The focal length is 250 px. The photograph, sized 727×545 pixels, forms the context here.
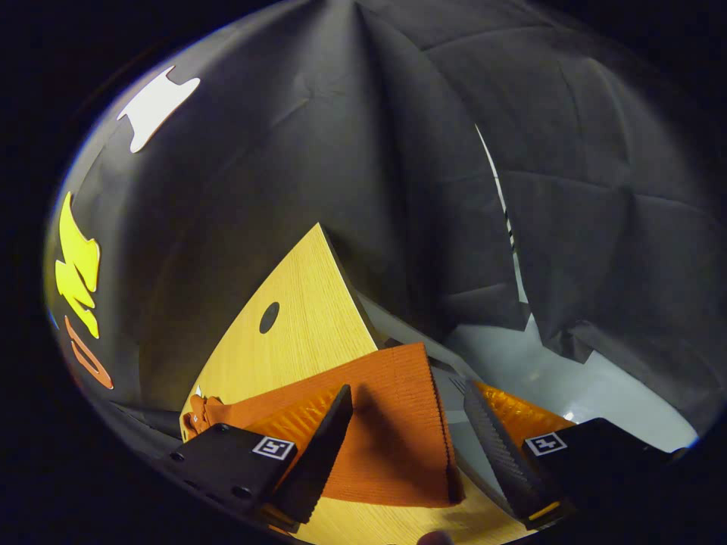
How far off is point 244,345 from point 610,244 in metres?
0.670

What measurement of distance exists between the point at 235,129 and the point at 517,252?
687 millimetres

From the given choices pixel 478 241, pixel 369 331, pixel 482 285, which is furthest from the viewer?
pixel 482 285

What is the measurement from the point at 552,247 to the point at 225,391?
2.340 ft

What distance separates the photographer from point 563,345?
1.585ft

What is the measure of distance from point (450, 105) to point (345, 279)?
43.2 cm

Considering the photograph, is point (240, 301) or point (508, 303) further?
point (508, 303)

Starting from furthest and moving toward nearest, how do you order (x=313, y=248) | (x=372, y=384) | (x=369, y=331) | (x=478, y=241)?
1. (x=478, y=241)
2. (x=313, y=248)
3. (x=369, y=331)
4. (x=372, y=384)

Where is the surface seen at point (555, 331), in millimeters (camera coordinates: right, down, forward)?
(523, 189, 500)

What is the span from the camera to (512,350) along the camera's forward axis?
2.066 ft

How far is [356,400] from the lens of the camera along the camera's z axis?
132 mm

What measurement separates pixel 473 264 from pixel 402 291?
0.689 ft

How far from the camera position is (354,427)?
11.7 centimetres

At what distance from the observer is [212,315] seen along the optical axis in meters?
0.472

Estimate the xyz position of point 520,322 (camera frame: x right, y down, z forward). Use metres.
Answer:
(0.495, 0.181, 0.644)

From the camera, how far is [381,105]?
352 millimetres

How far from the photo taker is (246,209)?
1.302 ft

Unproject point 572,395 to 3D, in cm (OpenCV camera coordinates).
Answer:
(56.1, 39.8, 40.2)

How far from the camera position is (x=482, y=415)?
0.088 meters

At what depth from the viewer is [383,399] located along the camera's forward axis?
121mm

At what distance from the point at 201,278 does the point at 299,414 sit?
1.481ft

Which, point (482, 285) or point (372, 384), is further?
point (482, 285)

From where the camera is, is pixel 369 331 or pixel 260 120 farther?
pixel 260 120
